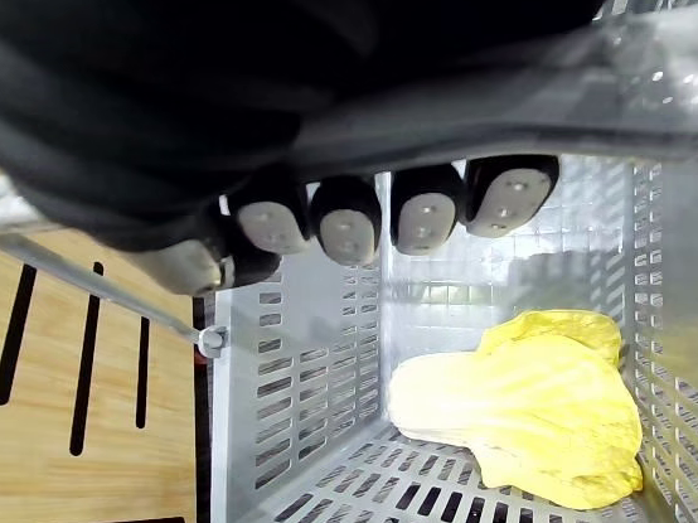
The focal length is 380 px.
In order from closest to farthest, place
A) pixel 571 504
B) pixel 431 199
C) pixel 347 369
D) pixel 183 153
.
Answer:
pixel 183 153, pixel 431 199, pixel 571 504, pixel 347 369

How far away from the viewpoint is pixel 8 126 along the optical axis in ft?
0.17

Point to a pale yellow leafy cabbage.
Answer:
(524, 413)

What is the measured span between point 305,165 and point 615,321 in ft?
0.99

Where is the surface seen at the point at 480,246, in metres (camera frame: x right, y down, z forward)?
(0.115, -0.013, 0.333)

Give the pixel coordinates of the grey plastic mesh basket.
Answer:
[297,458]

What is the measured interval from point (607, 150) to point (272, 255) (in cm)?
7.5

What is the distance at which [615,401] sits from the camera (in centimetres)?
25.1

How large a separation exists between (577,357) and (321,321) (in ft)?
0.61

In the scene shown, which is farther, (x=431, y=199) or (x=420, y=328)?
(x=420, y=328)

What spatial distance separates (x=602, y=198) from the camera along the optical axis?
0.941 feet

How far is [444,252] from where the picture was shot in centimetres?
35.0

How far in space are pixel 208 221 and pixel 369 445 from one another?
0.28 metres

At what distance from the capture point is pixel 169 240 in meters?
0.07

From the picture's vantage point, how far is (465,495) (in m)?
0.24

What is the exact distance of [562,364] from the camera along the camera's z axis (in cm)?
26.6

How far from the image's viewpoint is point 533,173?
72mm

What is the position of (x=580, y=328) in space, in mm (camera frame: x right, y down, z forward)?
(174, 50, 285)

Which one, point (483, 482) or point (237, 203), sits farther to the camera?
point (483, 482)
